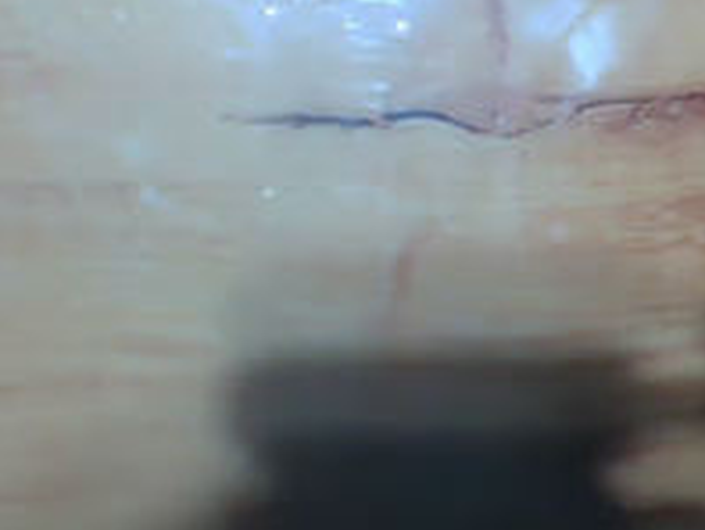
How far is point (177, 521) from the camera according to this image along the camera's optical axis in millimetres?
426

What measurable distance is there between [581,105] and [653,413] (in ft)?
0.28

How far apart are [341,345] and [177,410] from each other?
45 millimetres

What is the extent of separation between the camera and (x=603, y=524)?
0.43 m

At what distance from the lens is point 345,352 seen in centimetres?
42.1

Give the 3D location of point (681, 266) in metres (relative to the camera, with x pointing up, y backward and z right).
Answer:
(-0.001, -0.419, 0.086)

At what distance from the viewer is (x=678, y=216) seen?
418 mm

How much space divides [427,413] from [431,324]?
0.078 ft

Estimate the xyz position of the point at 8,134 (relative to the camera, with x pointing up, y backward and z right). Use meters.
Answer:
(0.032, -0.413, -0.084)

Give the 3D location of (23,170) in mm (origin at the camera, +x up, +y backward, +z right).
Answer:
(24, -415, -81)

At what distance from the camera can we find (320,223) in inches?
16.41

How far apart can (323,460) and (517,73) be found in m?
0.11

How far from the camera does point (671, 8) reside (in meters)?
0.41

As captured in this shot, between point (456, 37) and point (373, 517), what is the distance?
0.416ft

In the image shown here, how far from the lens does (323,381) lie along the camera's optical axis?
16.62 inches

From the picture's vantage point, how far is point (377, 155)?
415mm

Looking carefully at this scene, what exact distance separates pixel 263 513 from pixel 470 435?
0.06 meters

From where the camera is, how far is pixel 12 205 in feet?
1.36
